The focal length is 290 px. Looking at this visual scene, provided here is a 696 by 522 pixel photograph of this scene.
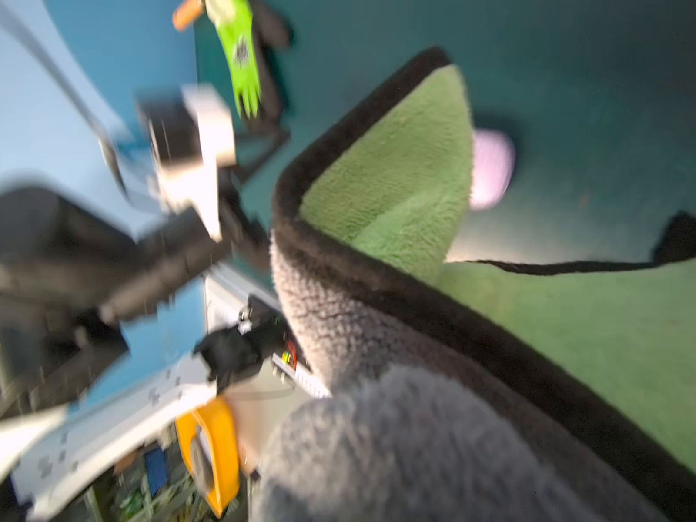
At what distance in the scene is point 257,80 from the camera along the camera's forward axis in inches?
17.35

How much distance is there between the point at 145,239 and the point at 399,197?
23.4 cm

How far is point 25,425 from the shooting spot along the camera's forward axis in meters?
0.300

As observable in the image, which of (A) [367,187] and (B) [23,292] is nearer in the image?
(A) [367,187]

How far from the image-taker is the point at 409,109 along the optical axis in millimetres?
79

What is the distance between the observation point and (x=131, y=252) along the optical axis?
233mm

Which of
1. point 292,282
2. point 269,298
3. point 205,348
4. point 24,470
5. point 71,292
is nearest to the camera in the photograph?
point 292,282

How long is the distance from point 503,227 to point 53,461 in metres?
0.544

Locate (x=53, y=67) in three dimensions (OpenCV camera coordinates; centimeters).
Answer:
(-46.0, -28.3, 47.6)

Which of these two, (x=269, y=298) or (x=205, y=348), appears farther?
(x=269, y=298)

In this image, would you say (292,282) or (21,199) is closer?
(292,282)

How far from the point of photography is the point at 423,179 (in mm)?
85

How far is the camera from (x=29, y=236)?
184mm

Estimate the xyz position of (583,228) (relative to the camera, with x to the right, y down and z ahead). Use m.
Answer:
(0.206, -0.027, 0.244)

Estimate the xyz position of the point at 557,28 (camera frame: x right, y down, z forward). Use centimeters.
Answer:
(17.2, -17.7, 22.7)

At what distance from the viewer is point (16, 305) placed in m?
0.206

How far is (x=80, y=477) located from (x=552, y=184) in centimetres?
58.3

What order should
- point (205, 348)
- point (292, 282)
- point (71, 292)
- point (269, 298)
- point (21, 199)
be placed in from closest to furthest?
point (292, 282)
point (21, 199)
point (71, 292)
point (205, 348)
point (269, 298)

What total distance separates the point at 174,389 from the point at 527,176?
19.50 inches

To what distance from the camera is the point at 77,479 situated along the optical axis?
355 millimetres

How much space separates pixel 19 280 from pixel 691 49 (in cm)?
46.4

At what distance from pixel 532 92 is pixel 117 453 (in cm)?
59.2

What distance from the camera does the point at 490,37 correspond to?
256mm
